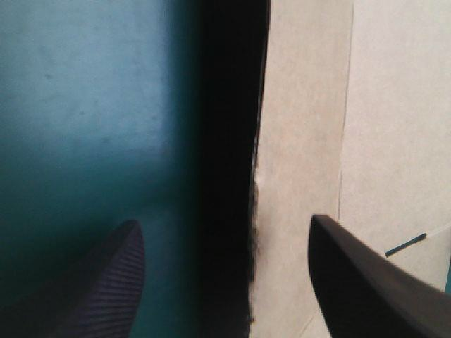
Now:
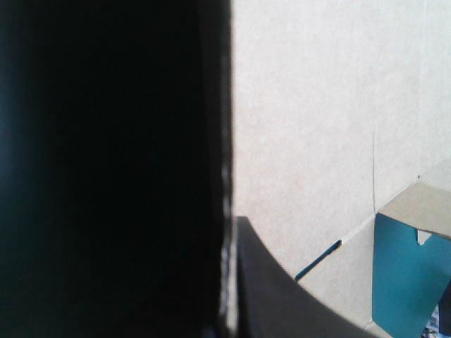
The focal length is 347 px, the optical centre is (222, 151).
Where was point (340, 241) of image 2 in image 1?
[425, 234]
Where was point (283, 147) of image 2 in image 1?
[392, 139]
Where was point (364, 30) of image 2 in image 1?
out of view
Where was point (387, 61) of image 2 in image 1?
out of view
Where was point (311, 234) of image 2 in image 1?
[403, 220]
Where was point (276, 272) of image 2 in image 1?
on the gripper
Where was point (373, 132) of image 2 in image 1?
out of view
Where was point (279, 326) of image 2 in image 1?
on the gripper
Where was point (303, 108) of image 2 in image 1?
[411, 110]
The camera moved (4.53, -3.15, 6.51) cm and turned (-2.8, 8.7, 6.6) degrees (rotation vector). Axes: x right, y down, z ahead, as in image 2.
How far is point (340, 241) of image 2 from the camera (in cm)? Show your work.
Match in image 1: (425, 234)
Lens distortion: small
Without the rotation = (425, 234) rotated by (2.8, -8.7, -6.6) degrees = (365, 192)
Disparity in y = 192 - 241 = -49 px
Pixels from centre = 192 - 151 = 41 px
Depth = (focal length * move down - pixels from centre * move ahead) / disparity = (347 * (-3.15) - 41 * 6.51) / (-49) = (-1093.05 - 266.91) / (-49) = -1359.96 / (-49) = 27.8 cm
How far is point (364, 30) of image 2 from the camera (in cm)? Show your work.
Match in image 1: out of view, so can't triangulate
Depth ≈ 26.0 cm
